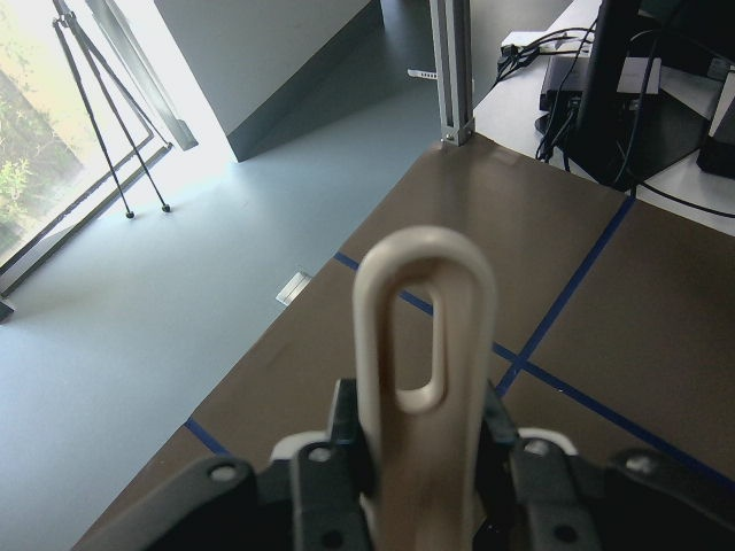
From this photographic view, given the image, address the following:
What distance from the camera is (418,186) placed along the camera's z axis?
64.5 centimetres

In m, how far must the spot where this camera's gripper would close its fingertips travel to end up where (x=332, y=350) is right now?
0.398

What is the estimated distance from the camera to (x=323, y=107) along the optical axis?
6.330ft

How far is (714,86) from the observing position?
0.735 m

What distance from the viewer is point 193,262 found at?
64.45 inches

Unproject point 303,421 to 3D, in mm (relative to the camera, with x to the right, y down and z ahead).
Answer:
(-70, 142, 517)

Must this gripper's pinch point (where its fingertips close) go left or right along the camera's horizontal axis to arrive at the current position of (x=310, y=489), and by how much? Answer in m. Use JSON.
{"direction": "left", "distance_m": 0.023}

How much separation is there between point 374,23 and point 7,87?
4.259 ft

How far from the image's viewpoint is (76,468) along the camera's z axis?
134.5 centimetres

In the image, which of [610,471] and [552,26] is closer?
[610,471]

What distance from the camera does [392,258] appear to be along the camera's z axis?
116 millimetres

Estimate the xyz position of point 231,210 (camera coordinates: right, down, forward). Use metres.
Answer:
(-0.468, -0.204, 1.729)

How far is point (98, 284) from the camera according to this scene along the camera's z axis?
1658 mm

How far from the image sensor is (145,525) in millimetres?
87

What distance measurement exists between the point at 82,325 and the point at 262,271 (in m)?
0.559

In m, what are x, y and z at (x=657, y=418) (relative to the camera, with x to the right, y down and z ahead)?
(0.241, 0.124, 0.461)

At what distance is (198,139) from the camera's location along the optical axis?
1914 millimetres

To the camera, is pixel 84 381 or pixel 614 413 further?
pixel 84 381

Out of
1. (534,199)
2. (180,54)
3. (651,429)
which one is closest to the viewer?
(651,429)

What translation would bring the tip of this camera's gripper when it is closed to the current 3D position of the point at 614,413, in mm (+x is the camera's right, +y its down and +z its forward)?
(197, 84, 310)

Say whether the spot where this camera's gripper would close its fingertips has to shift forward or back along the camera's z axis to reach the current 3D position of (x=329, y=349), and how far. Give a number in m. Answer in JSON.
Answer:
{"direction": "forward", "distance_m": 0.393}

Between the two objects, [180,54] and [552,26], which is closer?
[552,26]

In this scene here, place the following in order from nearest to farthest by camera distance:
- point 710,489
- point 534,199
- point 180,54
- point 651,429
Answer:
point 710,489 < point 651,429 < point 534,199 < point 180,54

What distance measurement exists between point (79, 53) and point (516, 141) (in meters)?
1.418

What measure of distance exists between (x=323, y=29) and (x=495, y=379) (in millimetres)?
1777

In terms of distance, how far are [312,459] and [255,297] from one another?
1463mm

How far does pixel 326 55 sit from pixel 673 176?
160.0 cm
